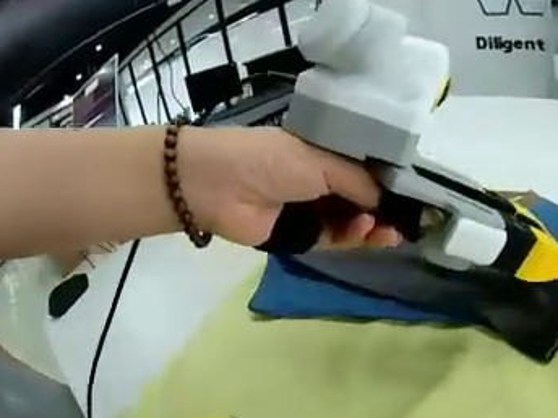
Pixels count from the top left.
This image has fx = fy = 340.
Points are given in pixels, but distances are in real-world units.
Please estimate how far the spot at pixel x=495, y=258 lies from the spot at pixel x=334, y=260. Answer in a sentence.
It comes to 17.6 cm.
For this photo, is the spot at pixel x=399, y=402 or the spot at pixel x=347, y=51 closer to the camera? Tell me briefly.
the spot at pixel x=347, y=51
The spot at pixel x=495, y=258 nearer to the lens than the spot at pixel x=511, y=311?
Yes
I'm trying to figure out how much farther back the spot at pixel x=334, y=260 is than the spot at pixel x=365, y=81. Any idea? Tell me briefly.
About 17.1 cm.
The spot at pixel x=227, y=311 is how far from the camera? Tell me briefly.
31.9 cm.
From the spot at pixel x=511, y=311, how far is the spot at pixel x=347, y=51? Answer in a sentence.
It comes to 19.6 cm.
